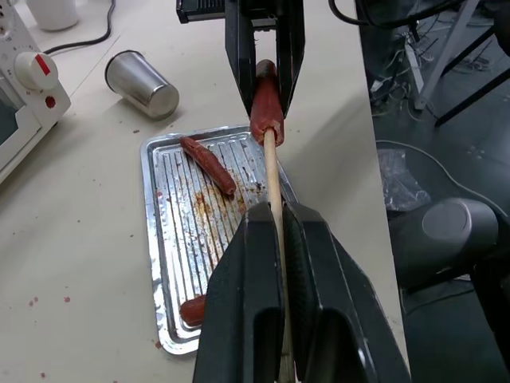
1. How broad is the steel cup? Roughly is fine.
Maybe 52 millimetres.
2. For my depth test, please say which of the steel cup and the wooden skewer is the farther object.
The steel cup.
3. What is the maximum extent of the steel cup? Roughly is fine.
Roughly 98 millimetres at its longest.
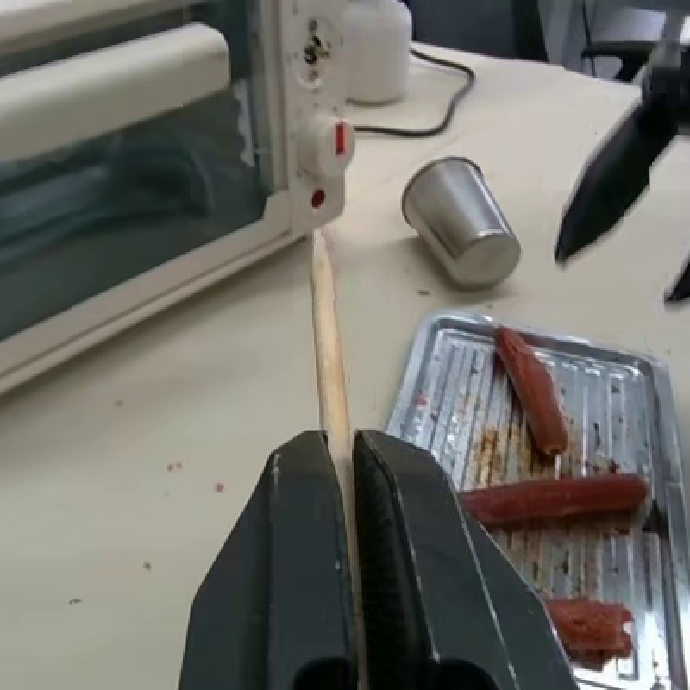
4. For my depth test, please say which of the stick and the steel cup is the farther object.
The steel cup.
